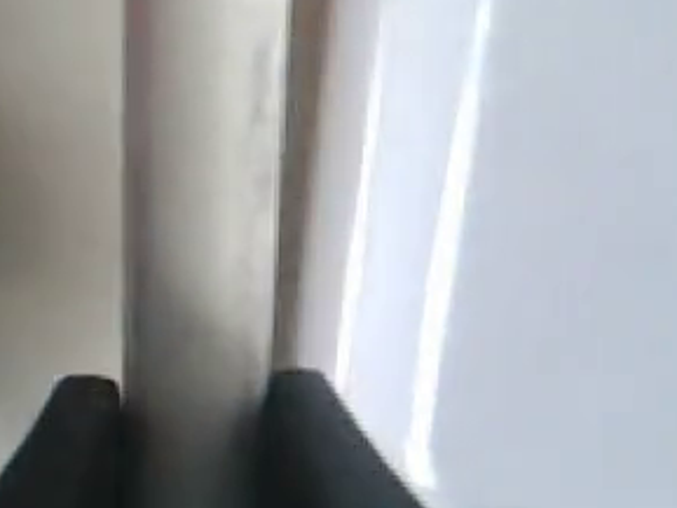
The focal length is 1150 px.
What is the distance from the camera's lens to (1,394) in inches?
5.89

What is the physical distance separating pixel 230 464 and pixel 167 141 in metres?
0.032

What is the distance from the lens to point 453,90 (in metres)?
0.134

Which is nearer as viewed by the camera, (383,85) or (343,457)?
(343,457)

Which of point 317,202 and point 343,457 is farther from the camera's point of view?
point 317,202

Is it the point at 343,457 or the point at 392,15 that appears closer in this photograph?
the point at 343,457

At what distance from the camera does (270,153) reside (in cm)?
9.7

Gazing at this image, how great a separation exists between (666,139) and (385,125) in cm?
3.3

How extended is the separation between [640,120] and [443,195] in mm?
24

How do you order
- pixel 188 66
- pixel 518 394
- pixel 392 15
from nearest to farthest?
pixel 188 66 → pixel 392 15 → pixel 518 394

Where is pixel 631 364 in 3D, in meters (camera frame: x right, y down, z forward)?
(0.035, 0.013, 0.151)

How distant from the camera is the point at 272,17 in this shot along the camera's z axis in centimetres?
9.2

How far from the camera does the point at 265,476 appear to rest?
107 mm

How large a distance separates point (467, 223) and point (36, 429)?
6.1 cm

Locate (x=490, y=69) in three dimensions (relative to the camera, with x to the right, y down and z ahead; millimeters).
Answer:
(17, -21, 134)

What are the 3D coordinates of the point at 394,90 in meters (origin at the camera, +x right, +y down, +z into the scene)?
(0.006, -0.018, 0.130)

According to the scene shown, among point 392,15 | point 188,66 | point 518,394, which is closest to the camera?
point 188,66

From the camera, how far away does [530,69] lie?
135mm

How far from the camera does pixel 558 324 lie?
14.8 centimetres

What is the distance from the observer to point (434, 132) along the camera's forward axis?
0.135 metres

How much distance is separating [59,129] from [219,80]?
0.051 meters

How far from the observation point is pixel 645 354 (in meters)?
0.150

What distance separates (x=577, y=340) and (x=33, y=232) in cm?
6.8
